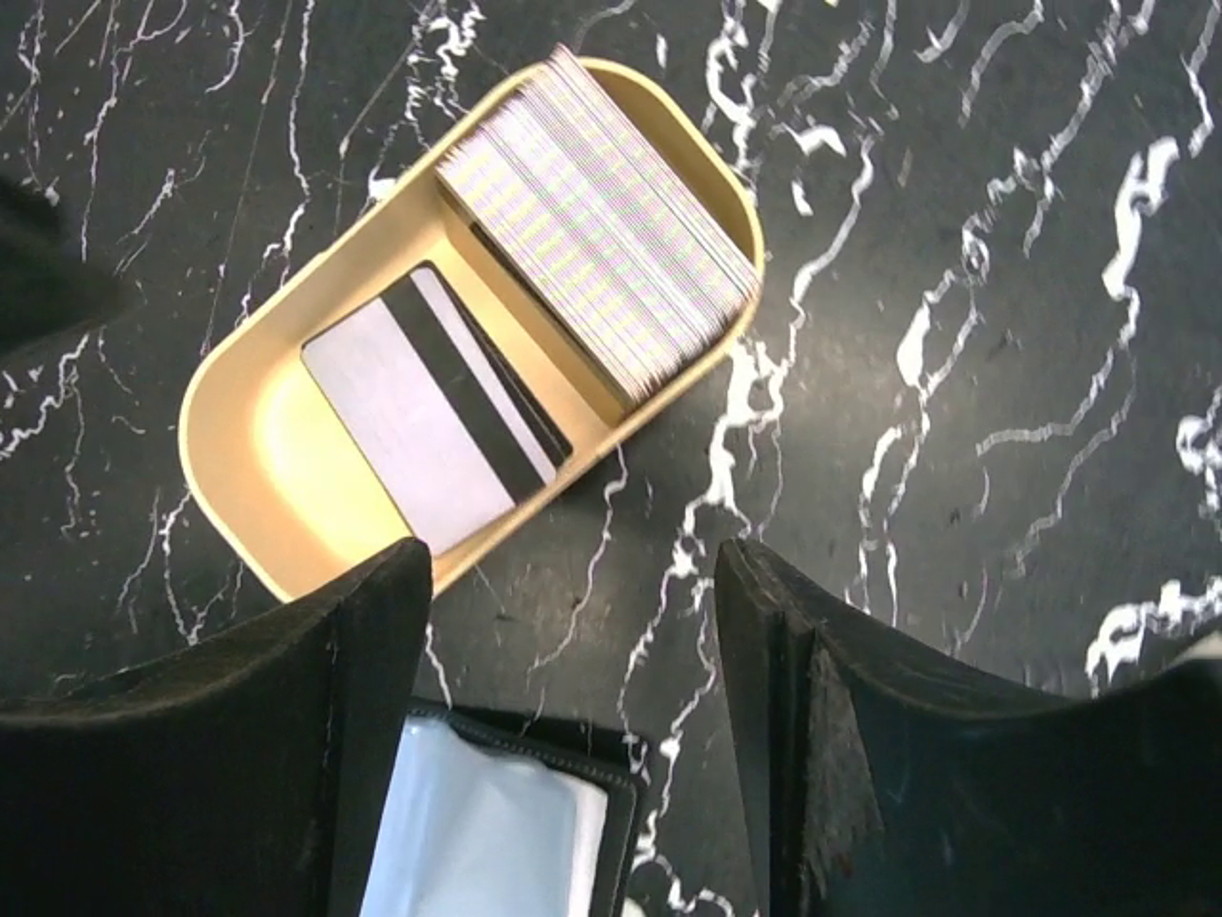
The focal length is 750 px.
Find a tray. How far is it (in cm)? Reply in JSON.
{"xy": [226, 469], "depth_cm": 24.7}
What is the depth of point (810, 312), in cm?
25.9
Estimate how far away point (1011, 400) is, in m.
0.257
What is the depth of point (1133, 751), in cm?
4.3
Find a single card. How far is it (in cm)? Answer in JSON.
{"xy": [411, 449], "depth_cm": 26.1}
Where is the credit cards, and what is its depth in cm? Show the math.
Position in the image: (602, 218)
Edges: (498, 107), (704, 348)
Span in the image = √((704 - 498)² + (348 - 107)²) = 317 px
Physical span ≈ 8.7 cm
Distance from the camera = focal length · physical span / span in the image = 750 · 8.7 / 317 = 20.6 cm
